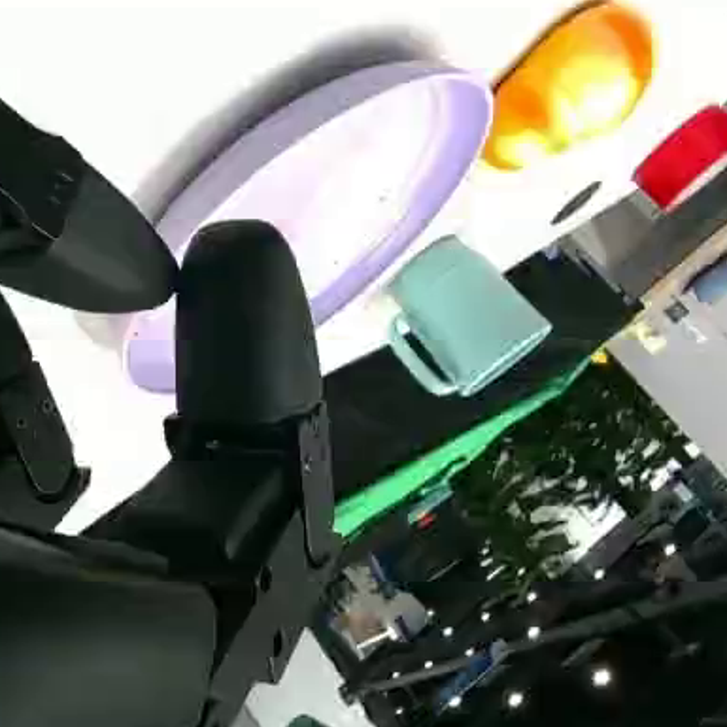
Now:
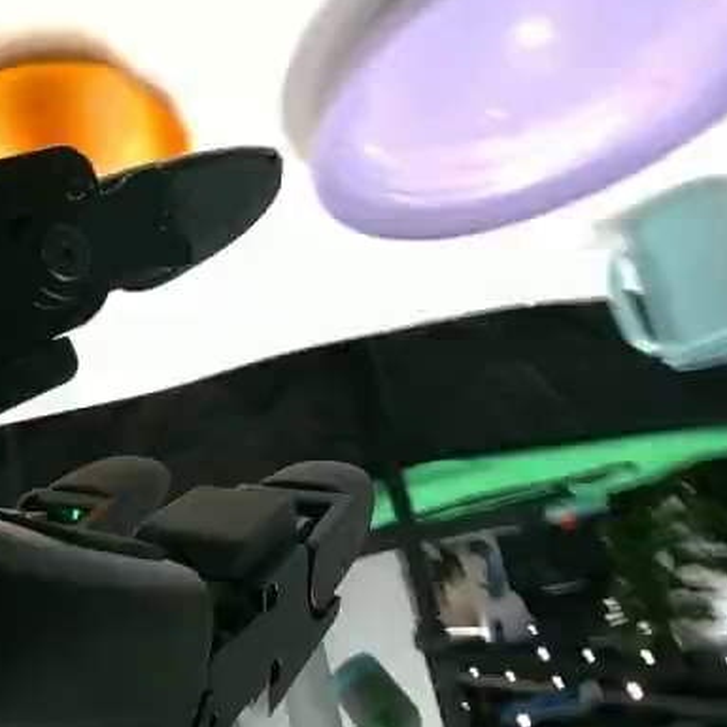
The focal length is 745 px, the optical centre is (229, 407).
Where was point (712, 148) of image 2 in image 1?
[436, 219]
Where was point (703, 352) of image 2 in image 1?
[485, 380]
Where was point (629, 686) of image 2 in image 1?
[530, 631]
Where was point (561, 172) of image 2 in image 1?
[330, 283]
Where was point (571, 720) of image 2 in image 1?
[492, 680]
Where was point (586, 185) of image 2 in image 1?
[353, 288]
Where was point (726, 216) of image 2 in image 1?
[460, 262]
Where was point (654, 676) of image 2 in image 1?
[544, 614]
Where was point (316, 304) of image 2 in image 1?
[154, 444]
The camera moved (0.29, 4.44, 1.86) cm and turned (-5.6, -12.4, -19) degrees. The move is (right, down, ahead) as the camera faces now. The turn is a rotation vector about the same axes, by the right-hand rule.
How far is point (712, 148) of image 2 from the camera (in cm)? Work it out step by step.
In image 1: (436, 219)
Lens distortion: too large to triangulate
Estimated depth ≈ 40.0 cm
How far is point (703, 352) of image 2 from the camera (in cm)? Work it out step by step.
In image 1: (485, 380)
Lens distortion: small
Without the rotation = (485, 380) rotated by (5.6, 12.4, 19) degrees = (688, 424)
Disparity in y = 424 - 352 = 72 px
Pixels from centre = 424 - 407 = 17 px
Depth = (focal length * move down - pixels from centre * move ahead) / disparity = (745 * 4.44 - 17 * 1.86) / 72 = (3307.8 - 31.62) / 72 = 3276.18 / 72 = 45.5 cm
